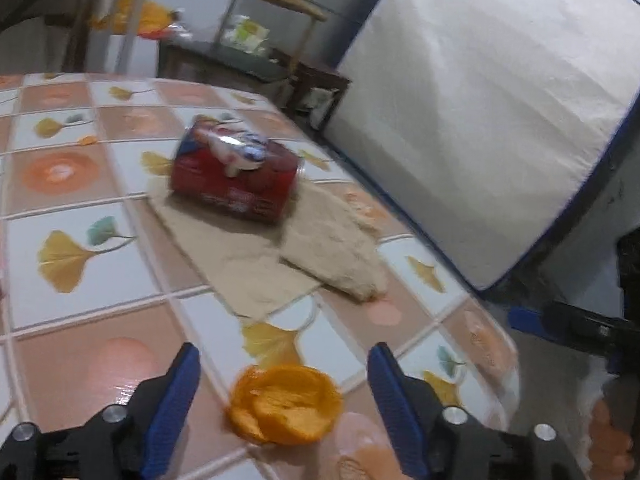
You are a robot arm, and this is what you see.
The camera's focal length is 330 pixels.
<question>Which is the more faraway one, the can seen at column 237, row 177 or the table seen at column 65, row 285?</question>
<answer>can</answer>
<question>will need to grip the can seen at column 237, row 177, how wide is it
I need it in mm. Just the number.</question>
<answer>91</answer>
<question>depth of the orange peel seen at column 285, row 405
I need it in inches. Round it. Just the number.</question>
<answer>6</answer>
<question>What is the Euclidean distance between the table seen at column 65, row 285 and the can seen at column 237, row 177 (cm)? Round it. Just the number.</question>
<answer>14</answer>
